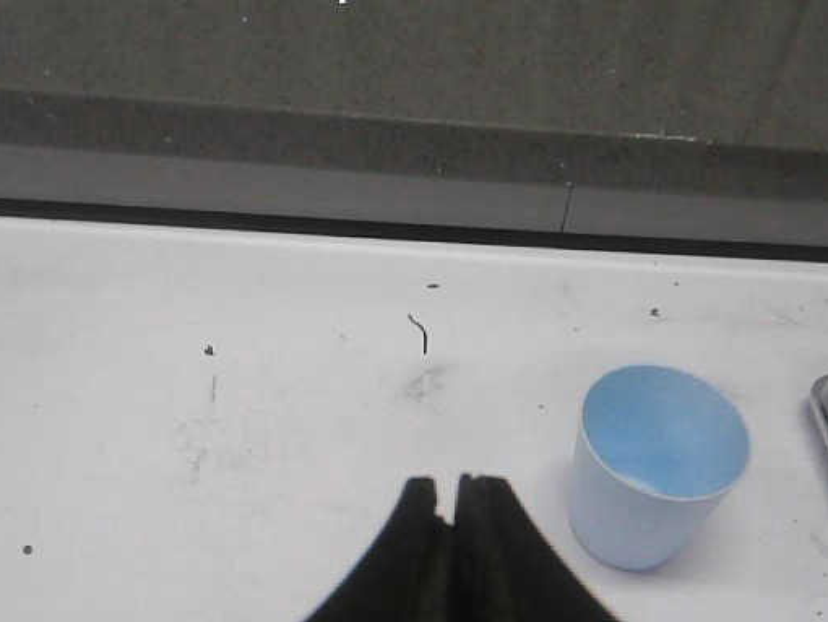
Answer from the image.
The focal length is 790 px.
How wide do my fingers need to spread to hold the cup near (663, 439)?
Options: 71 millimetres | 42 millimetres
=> 71 millimetres
